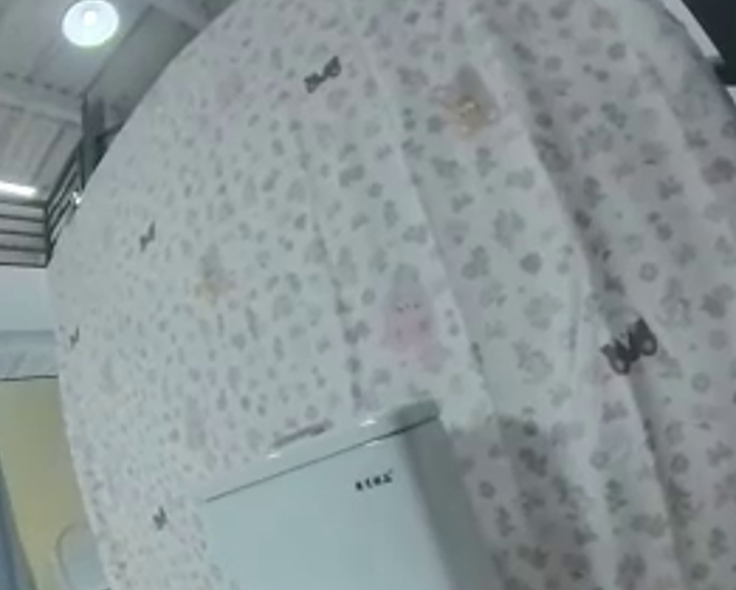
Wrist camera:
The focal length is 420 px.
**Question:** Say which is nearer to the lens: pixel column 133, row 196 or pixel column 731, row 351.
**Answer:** Between pixel column 731, row 351 and pixel column 133, row 196, the nearer to the camera turns out to be pixel column 731, row 351.

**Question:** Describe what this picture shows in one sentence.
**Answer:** A tilted, blurry view shows a pale, box-shaped appliance in front of a large whitish surface printed with small grey shapes and cartoon-like figures, with a ceiling and a round lamp at the upper left.

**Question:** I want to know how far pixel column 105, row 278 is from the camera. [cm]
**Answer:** Looking through the camera, pixel column 105, row 278 is about 124.6 cm away.

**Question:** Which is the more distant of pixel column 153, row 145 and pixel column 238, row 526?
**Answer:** Between pixel column 153, row 145 and pixel column 238, row 526, the object deeper in the scene is pixel column 153, row 145.

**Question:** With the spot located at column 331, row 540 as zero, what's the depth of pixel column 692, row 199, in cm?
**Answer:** Measured from the camera, pixel column 692, row 199 sits behind the spot located at column 331, row 540 by 7.6 cm.

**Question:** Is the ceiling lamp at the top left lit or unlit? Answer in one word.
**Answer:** Lit

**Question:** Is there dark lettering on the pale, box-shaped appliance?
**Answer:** Yes, there is a small line of dark lettering near its top.

